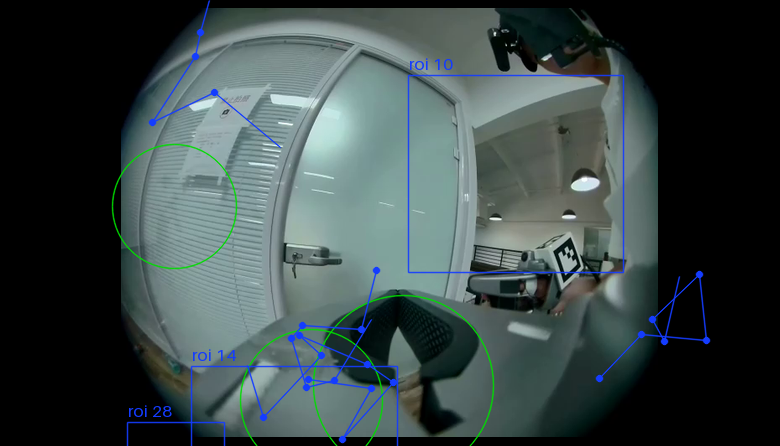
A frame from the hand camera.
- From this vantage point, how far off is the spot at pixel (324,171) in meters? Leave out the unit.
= 0.438
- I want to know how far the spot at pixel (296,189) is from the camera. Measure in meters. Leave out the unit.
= 0.396
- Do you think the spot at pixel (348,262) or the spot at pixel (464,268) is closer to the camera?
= spot at pixel (348,262)
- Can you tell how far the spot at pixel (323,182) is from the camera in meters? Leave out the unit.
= 0.440
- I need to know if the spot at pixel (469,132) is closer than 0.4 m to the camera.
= no
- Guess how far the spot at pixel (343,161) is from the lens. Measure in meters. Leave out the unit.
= 0.468
